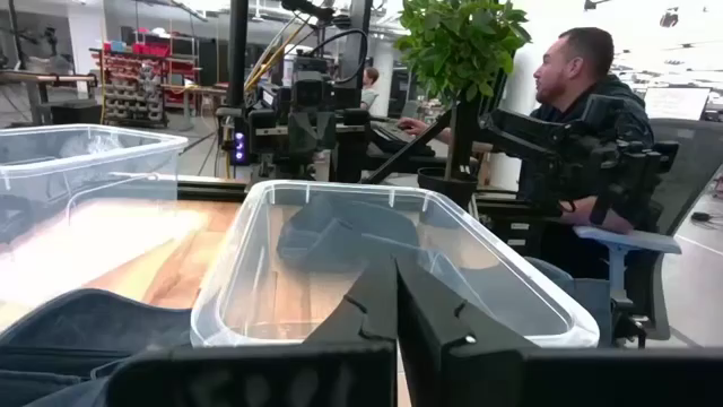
Question: camera-to-spot at (x=138, y=208) minus camera-to-spot at (x=81, y=291)? Roughly is fine.
Answer: 160 millimetres

Question: How far apart, point to point, are the spot at (x=393, y=308) and the spot at (x=138, y=208)? Roughly is fine.
Answer: 534 millimetres

Question: closer one? the spot at (x=416, y=364) / the spot at (x=15, y=283)
Answer: the spot at (x=416, y=364)

Question: Give the depth of the spot at (x=182, y=291) relative to the camera. Roughly is fine.
Answer: 451 millimetres

Question: What's the distance to the spot at (x=105, y=143) from the camera position? Roughly is fine.
Answer: 539 millimetres

Question: In this photo, does the spot at (x=393, y=308) lie less than 30 millimetres from the point the shot was taken from?
Answer: no

